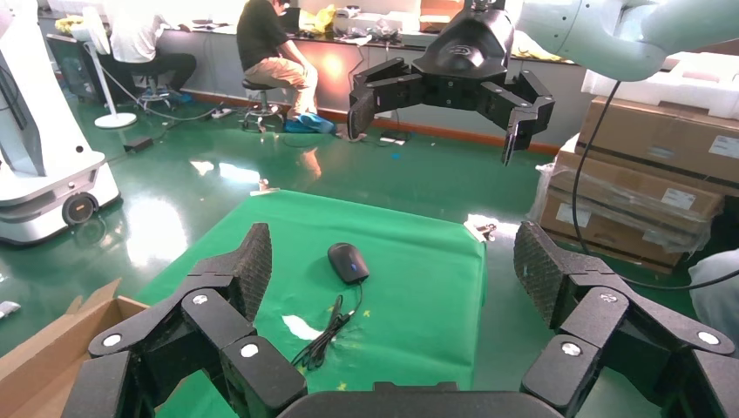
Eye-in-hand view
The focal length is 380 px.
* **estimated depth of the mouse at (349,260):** 0.7 m
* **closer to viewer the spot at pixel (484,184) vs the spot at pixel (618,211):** the spot at pixel (618,211)
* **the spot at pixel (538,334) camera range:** 1.6 m
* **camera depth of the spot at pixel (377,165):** 2.8 m
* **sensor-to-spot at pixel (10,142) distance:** 1.8 m
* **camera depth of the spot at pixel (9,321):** 1.5 m
